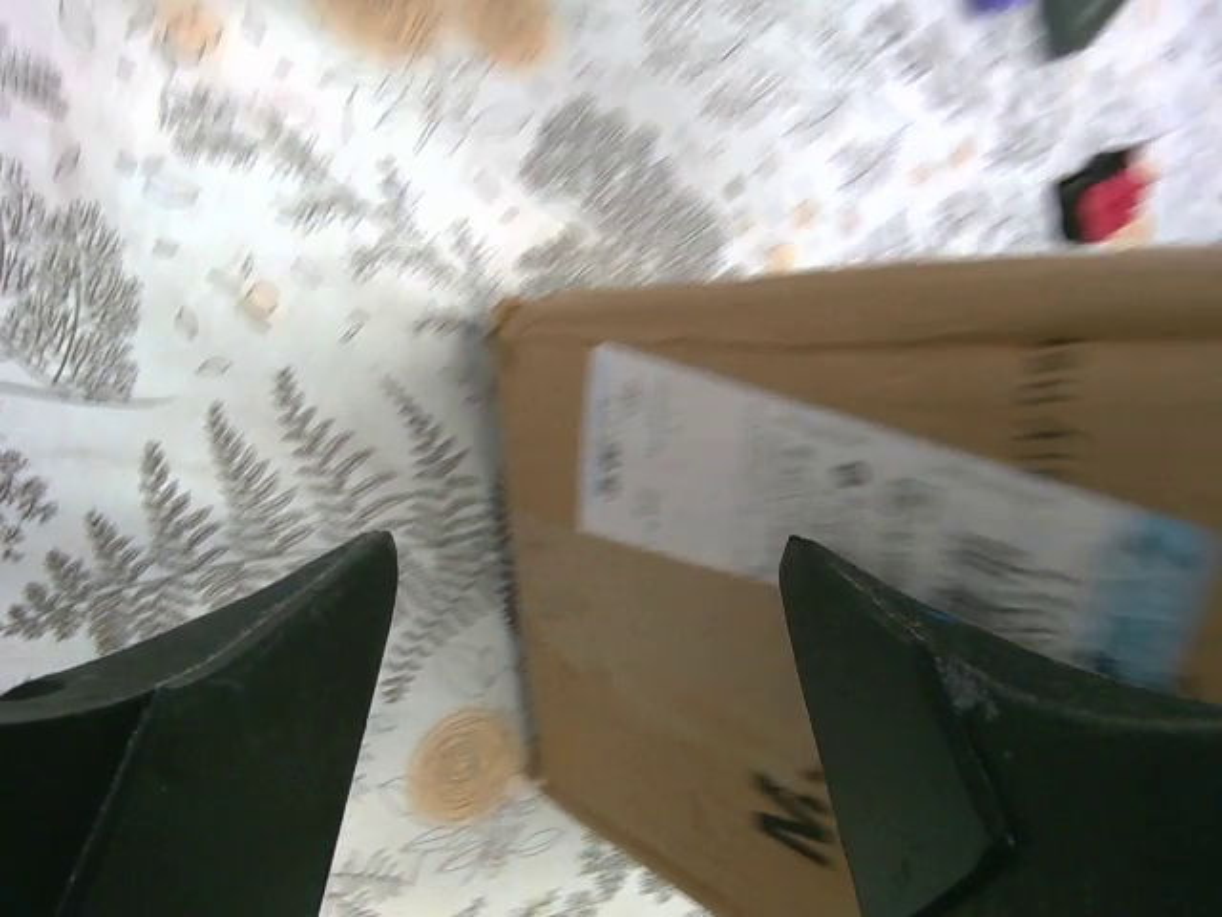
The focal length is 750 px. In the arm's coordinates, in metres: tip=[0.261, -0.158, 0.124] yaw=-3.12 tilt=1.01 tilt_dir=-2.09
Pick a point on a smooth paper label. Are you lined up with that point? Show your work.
Smooth paper label: pixel (707, 467)
Where the gripper would land if lowered straight down: (390, 508)
Error right in the image ≈ 0.026 m
Error up in the image ≈ 0.017 m
Image right, in the arm's axes = (cos(yaw), sin(yaw)) = (cos(-3.12), sin(-3.12)) = (-1.000, -0.022)
Image up, in the arm's axes = (-sin(yaw), cos(yaw)) = (0.022, -1.000)
Move = error right × image right + error up × image up = 0.026 × (-1.000, -0.022) + 0.017 × (0.022, -1.000) = (-0.026, -0.018) m
New position = tip + move = (0.261, -0.158) + (-0.026, -0.018) = (0.235, -0.176) m
Distance to move = √((-0.026)² + (-0.018)²) = 0.032 m
Lined up (within 0.02 m)? 0.032 ≥ 0.02, so no
